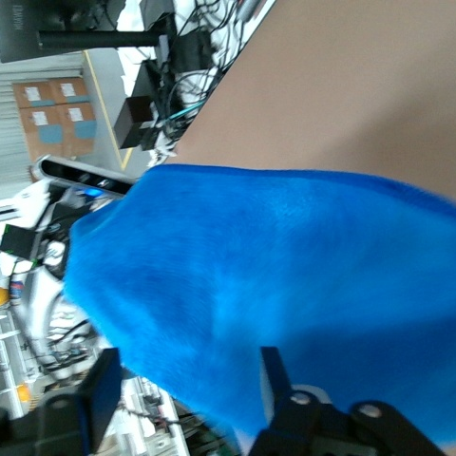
Prompt: Up or down in the image to point at the cloth seen at (349, 271)?
Response: up

Prompt: Looking at the image, is the cloth seen at (349, 271) situated on the gripper's left or right?
Response: right

Prompt: How far forward must the end effector still travel before its fingertips draw level with the cloth seen at (349, 271) (millimetres)? Digits only.
Response: 27

